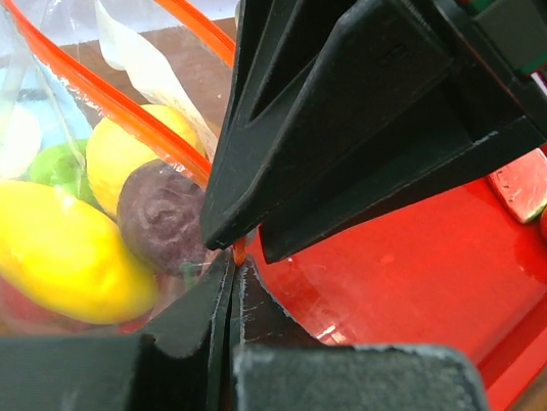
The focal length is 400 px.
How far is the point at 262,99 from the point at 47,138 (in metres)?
0.102

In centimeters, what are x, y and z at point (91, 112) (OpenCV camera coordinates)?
(-6.7, -3.4, 14.2)

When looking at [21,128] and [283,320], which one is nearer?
[283,320]

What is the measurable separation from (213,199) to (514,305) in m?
0.354

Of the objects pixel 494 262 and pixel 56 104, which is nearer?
pixel 56 104

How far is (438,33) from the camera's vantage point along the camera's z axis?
0.214 ft

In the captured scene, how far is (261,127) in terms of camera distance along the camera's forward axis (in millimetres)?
101

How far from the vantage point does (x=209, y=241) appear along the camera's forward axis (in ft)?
0.364

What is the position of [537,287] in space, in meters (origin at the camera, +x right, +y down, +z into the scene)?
(0.246, 0.077, 0.378)

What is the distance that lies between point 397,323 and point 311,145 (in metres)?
0.293

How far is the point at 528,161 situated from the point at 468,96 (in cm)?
43.2

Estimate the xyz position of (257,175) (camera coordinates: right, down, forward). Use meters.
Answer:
(-0.004, -0.007, 0.096)

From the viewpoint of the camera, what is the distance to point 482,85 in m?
0.094

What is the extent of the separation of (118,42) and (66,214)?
9.0cm

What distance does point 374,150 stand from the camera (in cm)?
11.2

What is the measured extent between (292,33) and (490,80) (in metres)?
0.048

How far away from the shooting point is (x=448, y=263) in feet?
1.269

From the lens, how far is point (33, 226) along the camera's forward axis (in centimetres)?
16.0

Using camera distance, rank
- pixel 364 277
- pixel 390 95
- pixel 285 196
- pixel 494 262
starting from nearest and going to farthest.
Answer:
pixel 390 95 → pixel 285 196 → pixel 364 277 → pixel 494 262

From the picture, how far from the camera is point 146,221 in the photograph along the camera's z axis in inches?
5.90

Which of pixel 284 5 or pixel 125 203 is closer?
pixel 284 5

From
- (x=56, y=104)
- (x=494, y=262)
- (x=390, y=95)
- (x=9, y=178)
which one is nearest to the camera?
(x=390, y=95)

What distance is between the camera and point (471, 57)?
7.0cm
